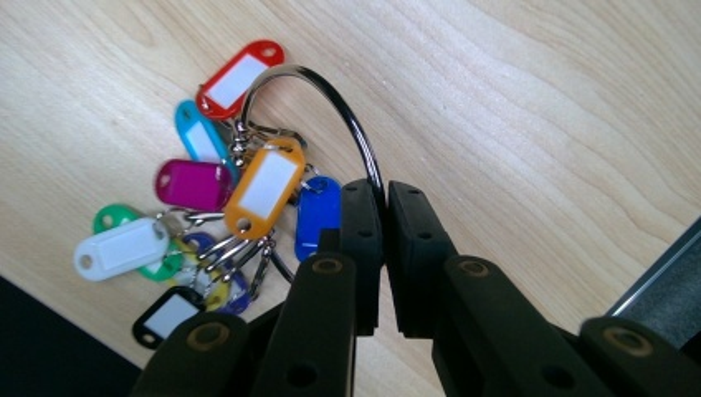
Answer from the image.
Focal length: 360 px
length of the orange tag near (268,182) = 5 centimetres
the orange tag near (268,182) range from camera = 15 centimetres
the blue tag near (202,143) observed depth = 17 centimetres
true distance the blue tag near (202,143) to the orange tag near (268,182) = 4 centimetres
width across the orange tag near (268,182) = 2 centimetres
